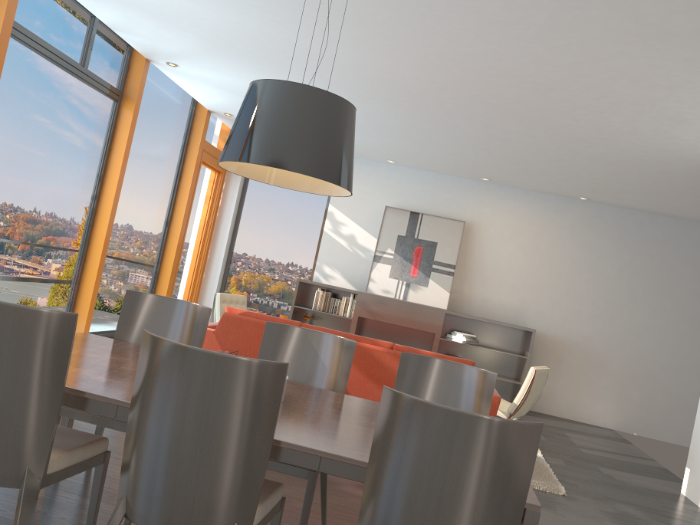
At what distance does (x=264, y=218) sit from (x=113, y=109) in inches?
145

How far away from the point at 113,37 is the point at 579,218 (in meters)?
6.67

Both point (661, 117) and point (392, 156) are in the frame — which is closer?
point (661, 117)

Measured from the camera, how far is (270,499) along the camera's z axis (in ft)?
7.54

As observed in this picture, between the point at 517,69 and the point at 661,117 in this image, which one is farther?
the point at 661,117

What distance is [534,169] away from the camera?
8613 millimetres

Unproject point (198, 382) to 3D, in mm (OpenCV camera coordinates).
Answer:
(-438, 348, 1963)

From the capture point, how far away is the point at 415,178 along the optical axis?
10.3 m

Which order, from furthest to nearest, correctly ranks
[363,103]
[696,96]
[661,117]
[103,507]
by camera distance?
[363,103] → [661,117] → [696,96] → [103,507]

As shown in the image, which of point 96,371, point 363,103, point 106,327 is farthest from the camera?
point 106,327

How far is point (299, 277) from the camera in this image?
10.5 metres

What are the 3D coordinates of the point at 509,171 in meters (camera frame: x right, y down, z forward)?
(2.12, -1.21, 9.01)

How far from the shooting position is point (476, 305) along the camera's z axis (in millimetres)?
10027

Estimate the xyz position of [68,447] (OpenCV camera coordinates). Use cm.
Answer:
(-98, 64, 236)

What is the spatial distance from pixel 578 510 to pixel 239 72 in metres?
5.17

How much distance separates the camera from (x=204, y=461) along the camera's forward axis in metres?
1.99

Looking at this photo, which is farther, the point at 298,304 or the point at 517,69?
the point at 298,304

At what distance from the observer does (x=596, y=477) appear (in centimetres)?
615

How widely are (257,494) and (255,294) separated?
8565mm

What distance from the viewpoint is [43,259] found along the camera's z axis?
258 inches

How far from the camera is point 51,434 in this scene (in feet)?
7.12

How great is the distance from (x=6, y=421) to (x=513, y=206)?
28.8 feet

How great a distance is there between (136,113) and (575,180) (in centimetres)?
540
